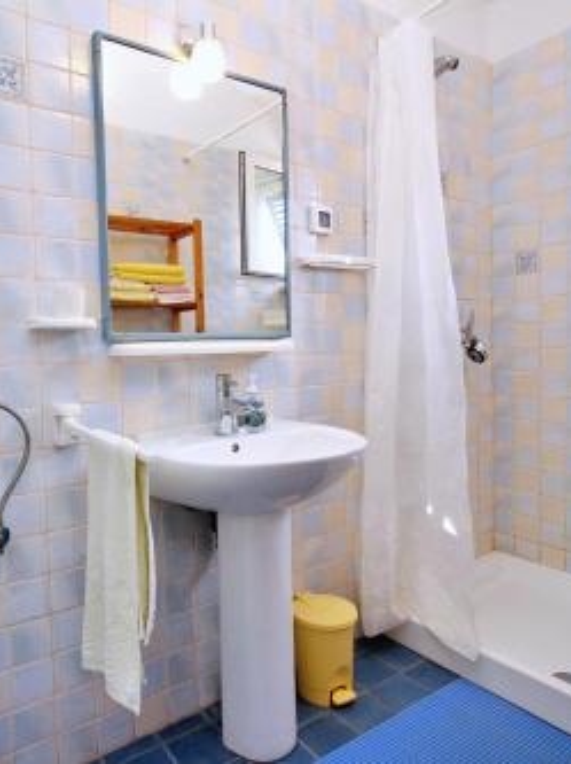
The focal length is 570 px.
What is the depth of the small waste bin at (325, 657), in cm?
155.2
